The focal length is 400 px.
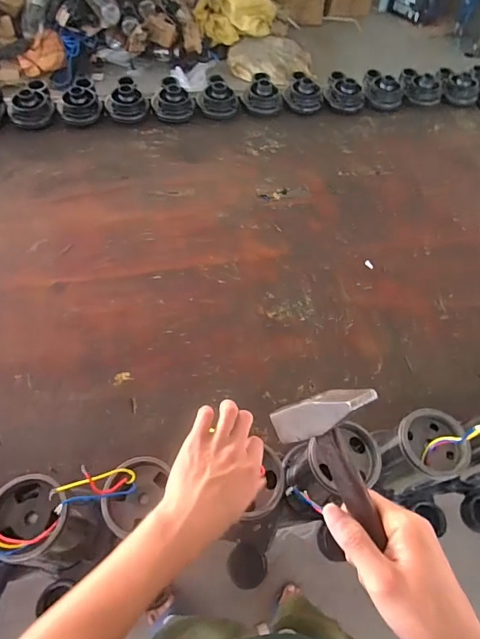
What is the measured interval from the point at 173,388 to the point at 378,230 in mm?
623

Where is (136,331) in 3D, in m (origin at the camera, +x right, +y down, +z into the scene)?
(-0.205, 0.023, 0.794)

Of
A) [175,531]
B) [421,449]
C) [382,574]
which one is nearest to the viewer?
[382,574]

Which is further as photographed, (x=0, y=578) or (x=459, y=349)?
(x=459, y=349)

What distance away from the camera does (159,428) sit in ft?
2.32

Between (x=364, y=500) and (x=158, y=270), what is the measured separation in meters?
0.66

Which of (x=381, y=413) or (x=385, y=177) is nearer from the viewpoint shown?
(x=381, y=413)

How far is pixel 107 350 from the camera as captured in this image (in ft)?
2.53

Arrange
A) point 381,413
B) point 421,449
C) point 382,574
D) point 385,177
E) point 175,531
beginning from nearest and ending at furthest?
1. point 382,574
2. point 175,531
3. point 421,449
4. point 381,413
5. point 385,177

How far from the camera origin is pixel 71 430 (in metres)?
0.69

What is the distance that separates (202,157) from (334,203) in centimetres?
37.3

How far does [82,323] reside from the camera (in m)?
0.79

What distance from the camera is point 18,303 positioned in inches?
31.94

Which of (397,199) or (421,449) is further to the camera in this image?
(397,199)

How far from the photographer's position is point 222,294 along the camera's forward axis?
2.786 ft

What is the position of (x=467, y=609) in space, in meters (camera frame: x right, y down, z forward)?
(0.166, 0.212, 0.293)

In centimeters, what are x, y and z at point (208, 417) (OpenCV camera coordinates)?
(-3.5, 10.8, 44.1)

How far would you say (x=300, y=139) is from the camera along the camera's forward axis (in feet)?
3.79

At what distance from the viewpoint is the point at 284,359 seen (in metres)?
0.79

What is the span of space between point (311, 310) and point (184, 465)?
51.7cm

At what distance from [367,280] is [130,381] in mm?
554

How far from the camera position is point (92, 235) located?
916mm

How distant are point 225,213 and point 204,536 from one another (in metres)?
0.76
